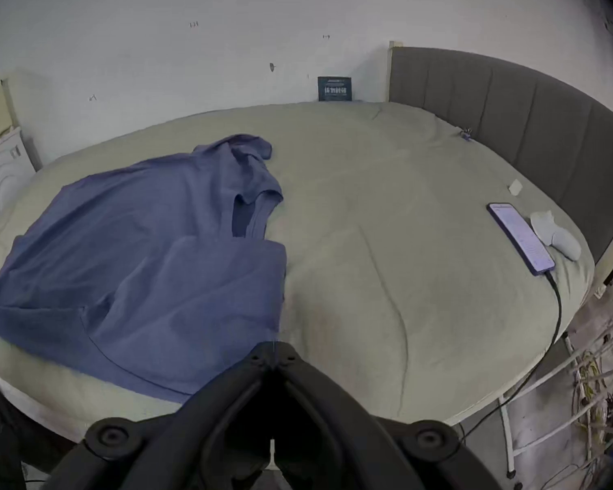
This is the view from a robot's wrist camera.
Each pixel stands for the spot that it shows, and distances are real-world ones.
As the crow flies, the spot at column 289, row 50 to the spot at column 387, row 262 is 112 centimetres.
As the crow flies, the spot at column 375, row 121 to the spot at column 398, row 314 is 64 centimetres.
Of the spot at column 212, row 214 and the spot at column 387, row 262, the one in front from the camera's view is the spot at column 387, row 262.
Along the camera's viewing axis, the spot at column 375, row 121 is 64 centimetres out.
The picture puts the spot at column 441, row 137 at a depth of 53 centimetres.
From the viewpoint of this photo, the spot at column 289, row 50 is 84 centimetres away.
